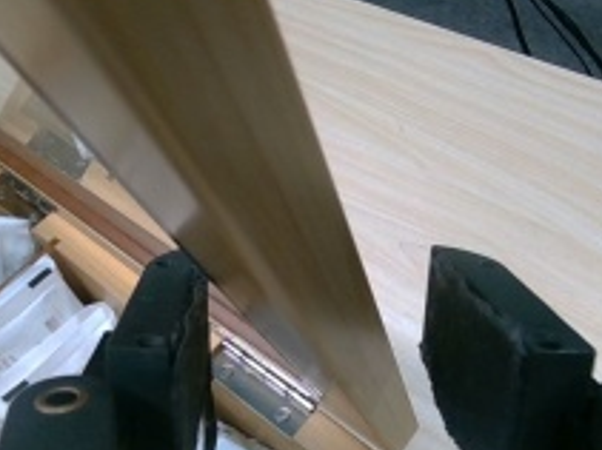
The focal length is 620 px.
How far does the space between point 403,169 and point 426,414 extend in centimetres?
14.2

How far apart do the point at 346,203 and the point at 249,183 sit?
0.276 meters

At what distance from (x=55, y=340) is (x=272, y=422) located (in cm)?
9.3

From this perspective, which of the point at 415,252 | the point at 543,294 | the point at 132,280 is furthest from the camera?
the point at 415,252

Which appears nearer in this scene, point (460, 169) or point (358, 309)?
point (358, 309)

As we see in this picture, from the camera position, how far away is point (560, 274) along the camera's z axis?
0.979ft

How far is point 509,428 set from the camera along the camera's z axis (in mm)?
74

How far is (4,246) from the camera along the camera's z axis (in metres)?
0.244

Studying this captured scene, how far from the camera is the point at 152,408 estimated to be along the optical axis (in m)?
0.072

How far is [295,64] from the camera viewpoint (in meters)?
0.416

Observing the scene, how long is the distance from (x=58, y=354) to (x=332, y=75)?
0.260m

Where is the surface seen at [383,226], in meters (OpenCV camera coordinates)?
(0.042, 0.001, 0.325)

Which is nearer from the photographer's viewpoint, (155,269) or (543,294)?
(155,269)

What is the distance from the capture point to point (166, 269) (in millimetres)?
94

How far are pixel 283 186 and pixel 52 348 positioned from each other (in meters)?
0.183

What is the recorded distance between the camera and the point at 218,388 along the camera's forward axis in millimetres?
201

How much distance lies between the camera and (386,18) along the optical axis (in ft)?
1.447

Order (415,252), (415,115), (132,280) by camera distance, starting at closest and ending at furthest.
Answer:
(132,280) → (415,252) → (415,115)

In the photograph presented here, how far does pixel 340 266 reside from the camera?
8.4cm

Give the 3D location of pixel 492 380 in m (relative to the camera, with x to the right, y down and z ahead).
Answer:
(0.024, 0.020, 0.078)

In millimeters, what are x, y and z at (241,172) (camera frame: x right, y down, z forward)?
(-6, -5, 61)

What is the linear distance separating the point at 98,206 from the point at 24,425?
17.6cm

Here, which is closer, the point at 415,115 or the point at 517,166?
the point at 517,166
